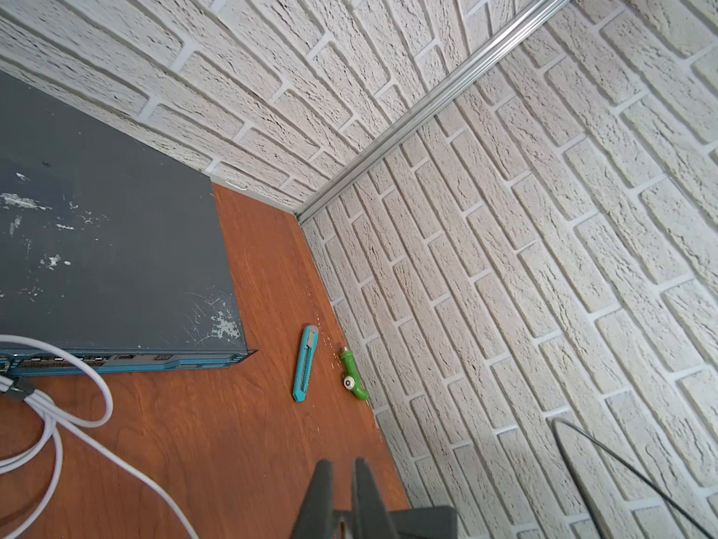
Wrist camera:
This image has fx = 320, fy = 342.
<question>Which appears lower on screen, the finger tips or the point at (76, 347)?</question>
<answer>the finger tips</answer>
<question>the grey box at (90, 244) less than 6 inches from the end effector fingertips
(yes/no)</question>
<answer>no</answer>
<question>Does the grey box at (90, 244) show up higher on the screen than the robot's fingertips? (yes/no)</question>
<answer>yes</answer>
